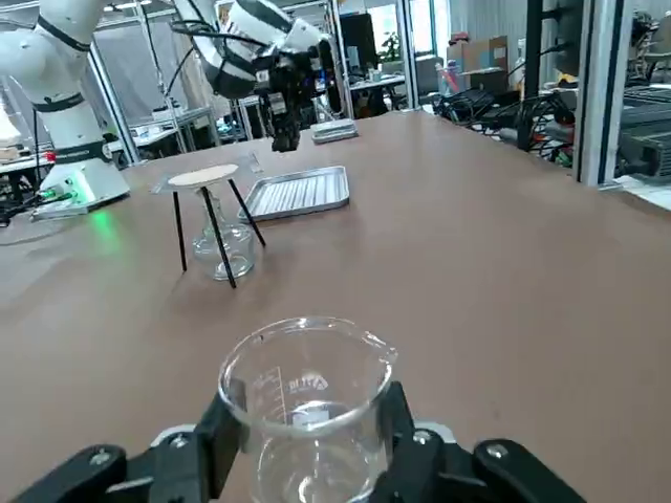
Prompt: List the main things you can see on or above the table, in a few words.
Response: Beaker, flask, three-legged stand, metal tray, robot arm

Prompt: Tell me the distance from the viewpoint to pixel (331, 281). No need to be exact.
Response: about 0.46 metres

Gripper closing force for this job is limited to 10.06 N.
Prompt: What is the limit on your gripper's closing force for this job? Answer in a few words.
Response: 10.06 N

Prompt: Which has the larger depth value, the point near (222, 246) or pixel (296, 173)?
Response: pixel (296, 173)

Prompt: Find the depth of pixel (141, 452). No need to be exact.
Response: about 0.28 metres

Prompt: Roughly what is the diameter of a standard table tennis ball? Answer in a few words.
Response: About 40 mm

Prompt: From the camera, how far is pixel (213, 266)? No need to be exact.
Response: about 0.50 metres

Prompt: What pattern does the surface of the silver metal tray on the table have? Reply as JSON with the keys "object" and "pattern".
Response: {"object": "silver metal tray", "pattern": "parallel ridges"}

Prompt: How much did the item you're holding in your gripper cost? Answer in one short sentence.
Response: I can't tell its price from a photo.

